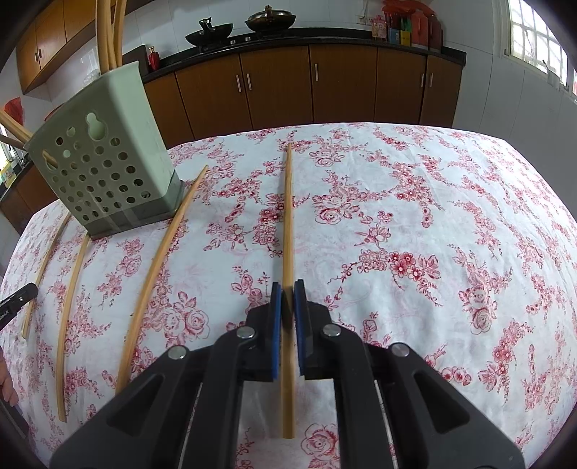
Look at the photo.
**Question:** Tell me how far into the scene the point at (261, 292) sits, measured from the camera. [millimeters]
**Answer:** 134

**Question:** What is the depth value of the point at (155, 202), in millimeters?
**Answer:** 175

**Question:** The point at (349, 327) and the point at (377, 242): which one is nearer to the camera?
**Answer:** point at (349, 327)

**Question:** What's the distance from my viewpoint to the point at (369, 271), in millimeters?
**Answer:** 136

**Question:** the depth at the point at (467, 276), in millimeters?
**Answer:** 120

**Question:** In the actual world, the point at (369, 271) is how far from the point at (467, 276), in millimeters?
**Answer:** 80

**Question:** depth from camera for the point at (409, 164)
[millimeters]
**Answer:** 213

